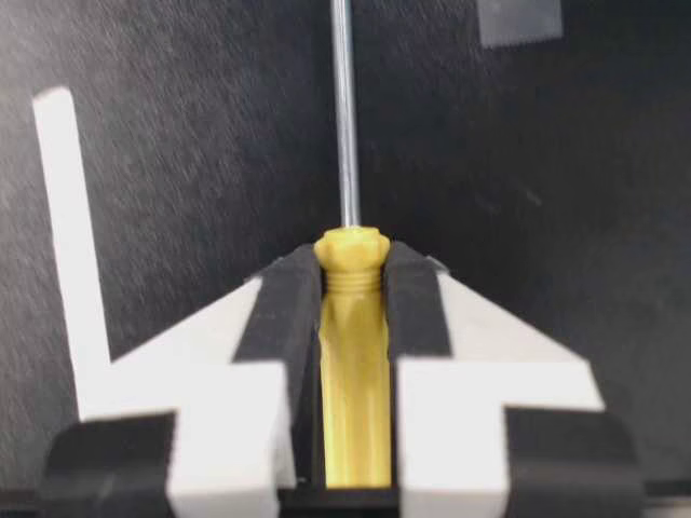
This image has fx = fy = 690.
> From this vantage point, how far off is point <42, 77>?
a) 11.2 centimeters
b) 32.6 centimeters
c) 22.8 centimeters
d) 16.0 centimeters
d
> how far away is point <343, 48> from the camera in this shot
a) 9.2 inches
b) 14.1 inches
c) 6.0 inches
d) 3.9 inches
c
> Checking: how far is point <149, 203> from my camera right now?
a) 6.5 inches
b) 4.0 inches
a
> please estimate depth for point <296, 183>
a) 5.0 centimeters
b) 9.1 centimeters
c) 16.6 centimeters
c
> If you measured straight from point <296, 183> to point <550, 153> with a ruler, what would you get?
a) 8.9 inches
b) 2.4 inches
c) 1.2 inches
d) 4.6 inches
b
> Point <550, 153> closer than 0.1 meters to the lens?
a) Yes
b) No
b
